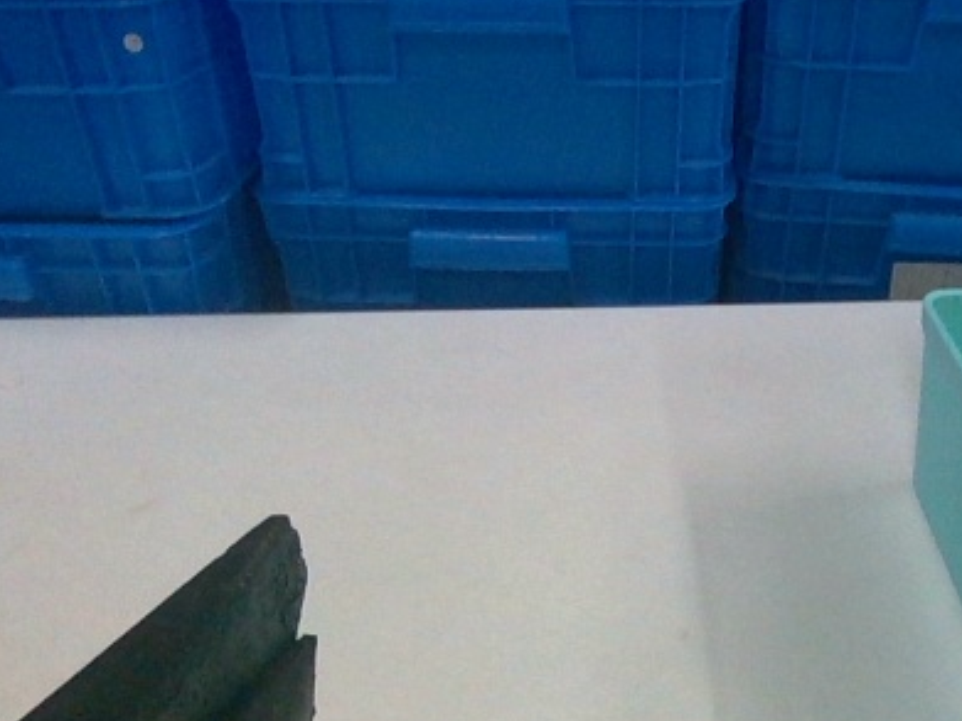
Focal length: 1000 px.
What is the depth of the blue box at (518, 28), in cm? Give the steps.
Real span ≈ 29.1 cm
Edges: (243, 26), (736, 31)
Apparent span = √((736 − 243)² + (31 − 26)²) = 493 px
Depth = focal length × real span ÷ apparent span = 1000 × 29.1 ÷ 493 = 59.0 cm
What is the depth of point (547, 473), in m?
0.490
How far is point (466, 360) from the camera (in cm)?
57.4
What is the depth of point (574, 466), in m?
0.496
